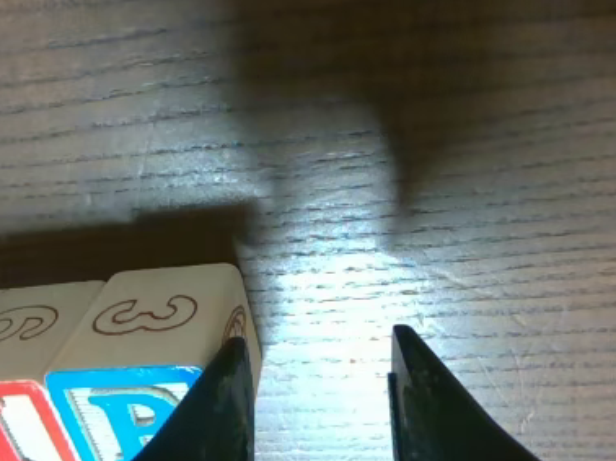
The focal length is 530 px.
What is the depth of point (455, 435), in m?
0.060
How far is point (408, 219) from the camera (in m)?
0.107
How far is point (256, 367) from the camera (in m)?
0.119
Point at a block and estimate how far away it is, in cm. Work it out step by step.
Pixel: (167, 313)
Endpoints: (59, 411), (243, 287)
Span in pixels = sqrt((243 - 59)**2 + (411 - 287)**2) = 222 px
Physical span ~ 4.0 cm
Distance from the camera = focal length * physical span / span in pixels = 530 * 4.0 / 222 = 9.5 cm
